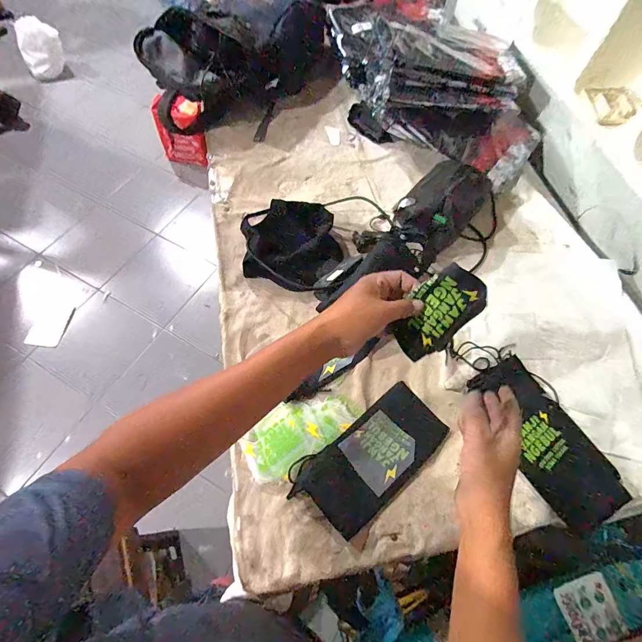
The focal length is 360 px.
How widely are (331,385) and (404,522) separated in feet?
0.673

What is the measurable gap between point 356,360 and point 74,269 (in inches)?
68.37

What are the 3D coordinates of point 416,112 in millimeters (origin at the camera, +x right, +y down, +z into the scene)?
(207, -452, 772)

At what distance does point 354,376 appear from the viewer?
556mm

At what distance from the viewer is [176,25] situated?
0.818m

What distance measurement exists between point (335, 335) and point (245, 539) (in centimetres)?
29.2

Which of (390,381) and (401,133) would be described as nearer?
(390,381)

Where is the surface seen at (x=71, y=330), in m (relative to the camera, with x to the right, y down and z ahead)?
(-1.098, 0.042, 1.567)

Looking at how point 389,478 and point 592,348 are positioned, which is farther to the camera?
point 592,348

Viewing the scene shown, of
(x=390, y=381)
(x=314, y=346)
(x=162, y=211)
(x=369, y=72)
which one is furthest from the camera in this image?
(x=162, y=211)

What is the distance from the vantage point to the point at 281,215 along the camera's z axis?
66.0 cm

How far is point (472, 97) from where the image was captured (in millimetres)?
752

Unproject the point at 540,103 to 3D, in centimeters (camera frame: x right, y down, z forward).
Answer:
(51.0, -50.6, 82.8)

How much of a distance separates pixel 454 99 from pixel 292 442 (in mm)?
761

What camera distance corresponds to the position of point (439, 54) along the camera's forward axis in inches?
28.64

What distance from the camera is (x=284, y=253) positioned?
2.111 ft

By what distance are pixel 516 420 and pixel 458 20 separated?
1089 millimetres

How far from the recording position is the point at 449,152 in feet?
2.613

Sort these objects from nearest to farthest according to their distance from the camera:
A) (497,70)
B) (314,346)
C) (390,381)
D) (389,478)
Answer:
(314,346)
(389,478)
(390,381)
(497,70)

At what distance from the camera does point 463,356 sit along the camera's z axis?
0.578 metres

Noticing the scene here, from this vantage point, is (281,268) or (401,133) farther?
(401,133)

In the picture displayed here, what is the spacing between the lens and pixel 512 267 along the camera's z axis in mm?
697

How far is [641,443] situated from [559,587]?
288 millimetres
